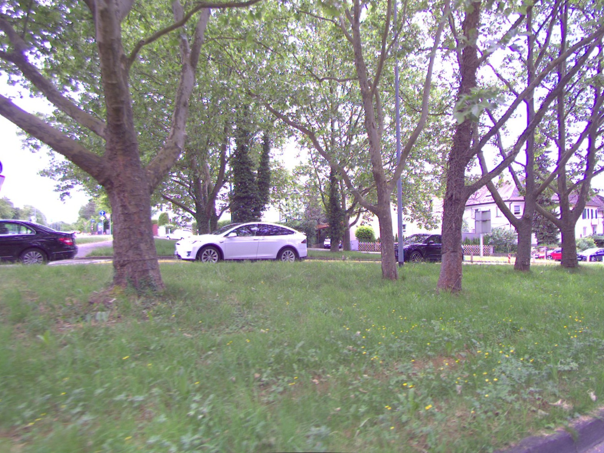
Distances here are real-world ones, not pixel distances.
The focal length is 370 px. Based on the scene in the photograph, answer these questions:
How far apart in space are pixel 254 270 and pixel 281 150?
89.2 ft

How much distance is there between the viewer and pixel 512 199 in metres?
48.4

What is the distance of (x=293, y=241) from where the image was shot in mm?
14387

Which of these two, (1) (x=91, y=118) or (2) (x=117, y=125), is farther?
(1) (x=91, y=118)

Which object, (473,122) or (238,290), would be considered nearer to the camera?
(473,122)

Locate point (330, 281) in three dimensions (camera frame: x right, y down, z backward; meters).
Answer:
(0.71, 1.32, -9.30)

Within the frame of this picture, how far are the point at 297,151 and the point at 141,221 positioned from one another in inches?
1295

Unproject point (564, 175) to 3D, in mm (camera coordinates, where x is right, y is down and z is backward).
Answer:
(12656, -2342, -17624)

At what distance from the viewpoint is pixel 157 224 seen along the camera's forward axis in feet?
197

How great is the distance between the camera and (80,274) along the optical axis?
327 inches

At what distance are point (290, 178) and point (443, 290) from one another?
3222 centimetres

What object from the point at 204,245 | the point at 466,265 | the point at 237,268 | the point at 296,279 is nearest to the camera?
the point at 296,279

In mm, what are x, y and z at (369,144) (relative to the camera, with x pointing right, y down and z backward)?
(1937, -2253, -10641)

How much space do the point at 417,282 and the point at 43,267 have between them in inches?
345

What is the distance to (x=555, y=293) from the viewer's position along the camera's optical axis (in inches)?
305

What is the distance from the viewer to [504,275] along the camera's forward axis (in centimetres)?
1138

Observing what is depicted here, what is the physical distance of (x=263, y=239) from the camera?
544 inches

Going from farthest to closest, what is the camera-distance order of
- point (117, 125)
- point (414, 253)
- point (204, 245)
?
point (414, 253), point (204, 245), point (117, 125)

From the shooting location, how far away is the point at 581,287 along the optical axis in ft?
28.6

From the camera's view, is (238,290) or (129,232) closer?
(129,232)

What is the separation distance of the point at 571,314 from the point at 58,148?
7937 millimetres

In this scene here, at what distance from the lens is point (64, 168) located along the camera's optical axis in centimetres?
1927

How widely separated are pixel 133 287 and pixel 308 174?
33.8 metres
